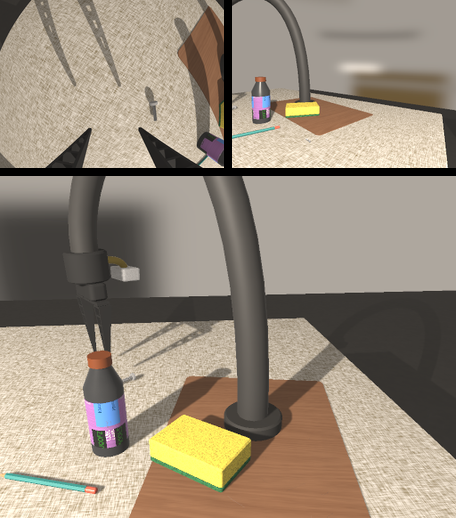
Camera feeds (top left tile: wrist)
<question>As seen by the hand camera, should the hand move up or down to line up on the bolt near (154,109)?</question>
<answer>Up</answer>
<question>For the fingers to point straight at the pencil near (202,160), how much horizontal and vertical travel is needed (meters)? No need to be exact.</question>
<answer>0.27 m to the right and 0.17 m down</answer>
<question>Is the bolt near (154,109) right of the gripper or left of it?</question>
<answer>Right</answer>
